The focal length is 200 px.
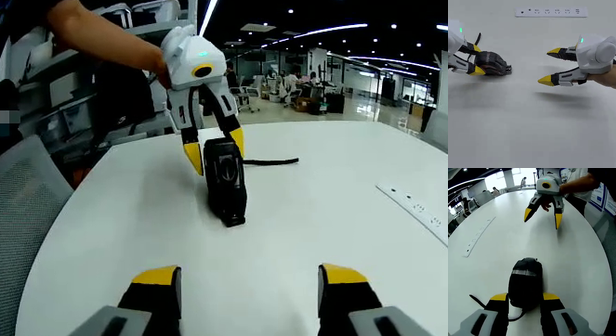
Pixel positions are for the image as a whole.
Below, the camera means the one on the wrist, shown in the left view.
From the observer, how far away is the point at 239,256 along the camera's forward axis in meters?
0.188

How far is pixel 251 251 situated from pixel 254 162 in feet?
0.668

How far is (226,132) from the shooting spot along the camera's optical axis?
0.282 metres

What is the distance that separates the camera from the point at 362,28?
323.3 cm

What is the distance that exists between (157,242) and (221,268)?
0.083 meters

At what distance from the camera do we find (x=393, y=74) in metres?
4.015

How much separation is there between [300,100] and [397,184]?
15.328 ft

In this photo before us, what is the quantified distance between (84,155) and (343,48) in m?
7.071

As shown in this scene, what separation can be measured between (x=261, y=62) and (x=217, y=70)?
6.348m

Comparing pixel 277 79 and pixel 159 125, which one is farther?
pixel 277 79

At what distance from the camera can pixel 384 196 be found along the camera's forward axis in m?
0.242

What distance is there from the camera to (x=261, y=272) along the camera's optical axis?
167mm

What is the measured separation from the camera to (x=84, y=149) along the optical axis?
3.273 feet

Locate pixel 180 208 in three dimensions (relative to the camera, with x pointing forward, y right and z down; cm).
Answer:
(26.8, -6.2, 5.6)

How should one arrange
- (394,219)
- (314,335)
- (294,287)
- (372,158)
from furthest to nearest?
(372,158) > (394,219) > (294,287) > (314,335)

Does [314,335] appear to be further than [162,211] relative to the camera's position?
No

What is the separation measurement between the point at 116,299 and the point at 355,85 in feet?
22.636

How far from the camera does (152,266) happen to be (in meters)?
0.179

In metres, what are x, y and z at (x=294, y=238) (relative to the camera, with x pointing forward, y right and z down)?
(0.201, 0.077, 0.079)

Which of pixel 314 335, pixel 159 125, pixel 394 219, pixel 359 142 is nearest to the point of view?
pixel 314 335

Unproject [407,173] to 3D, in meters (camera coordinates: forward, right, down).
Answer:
(0.296, 0.405, 0.008)

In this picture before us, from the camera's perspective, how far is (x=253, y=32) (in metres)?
5.124

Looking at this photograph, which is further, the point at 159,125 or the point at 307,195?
the point at 159,125
